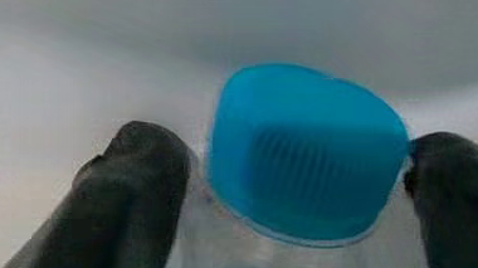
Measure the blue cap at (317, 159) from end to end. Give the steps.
Physical span ≈ 3.4 cm
Edge pixels: (214, 127), (393, 183)
Apparent span = √((393 - 214)² + (183 - 127)²) = 188 px
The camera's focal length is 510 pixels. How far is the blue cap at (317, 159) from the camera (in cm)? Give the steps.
Distance = focal length · physical span / apparent span = 510 · 3.4 / 188 = 9.2 cm
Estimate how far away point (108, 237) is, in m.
0.06
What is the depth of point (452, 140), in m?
0.09
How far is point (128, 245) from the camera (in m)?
0.06
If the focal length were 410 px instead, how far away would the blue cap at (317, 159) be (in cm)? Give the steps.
Distance = focal length · physical span / apparent span = 410 · 3.4 / 188 = 7.4 cm
